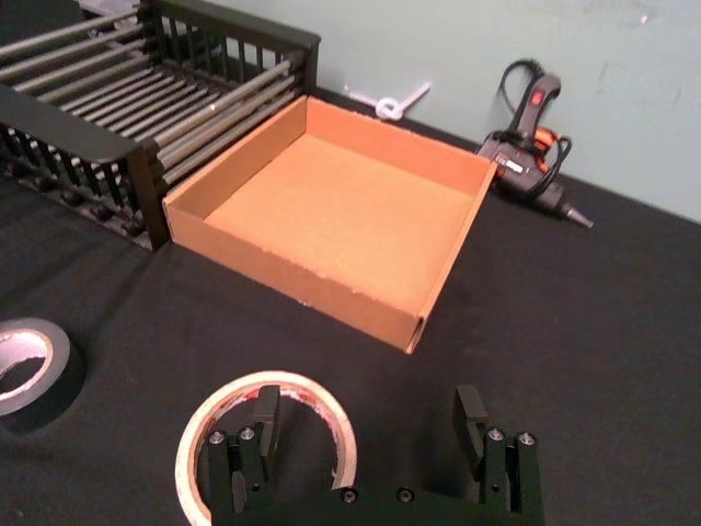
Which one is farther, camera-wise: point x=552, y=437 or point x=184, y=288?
point x=184, y=288
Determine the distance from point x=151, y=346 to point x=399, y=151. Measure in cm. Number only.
27.9
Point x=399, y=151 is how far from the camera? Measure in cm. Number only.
41.7
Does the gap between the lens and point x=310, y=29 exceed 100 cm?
No.
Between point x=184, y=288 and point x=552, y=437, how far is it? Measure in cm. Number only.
25.6
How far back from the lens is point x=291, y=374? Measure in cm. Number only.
26.0
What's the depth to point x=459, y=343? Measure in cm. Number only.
29.3
